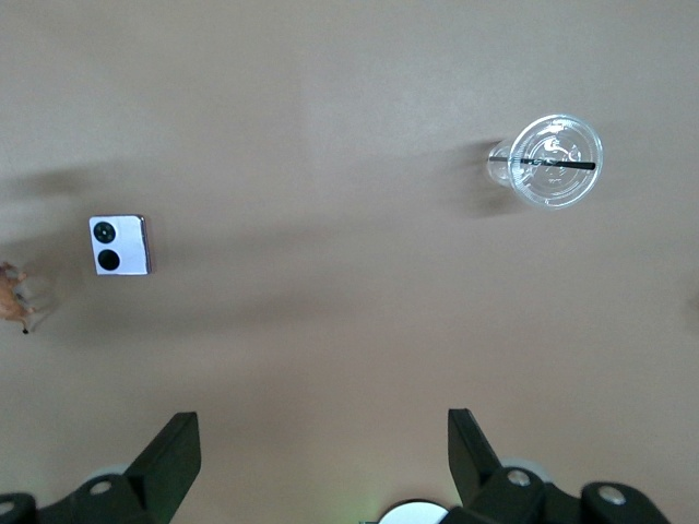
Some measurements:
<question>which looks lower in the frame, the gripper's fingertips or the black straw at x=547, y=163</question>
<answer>The gripper's fingertips</answer>
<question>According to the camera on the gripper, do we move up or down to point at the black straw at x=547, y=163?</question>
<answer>Up</answer>
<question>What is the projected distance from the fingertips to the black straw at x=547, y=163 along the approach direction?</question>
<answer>About 28.8 centimeters</answer>
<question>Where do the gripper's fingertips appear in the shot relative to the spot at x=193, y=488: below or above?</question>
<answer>Above</answer>
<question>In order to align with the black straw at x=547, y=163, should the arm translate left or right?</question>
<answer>Right</answer>
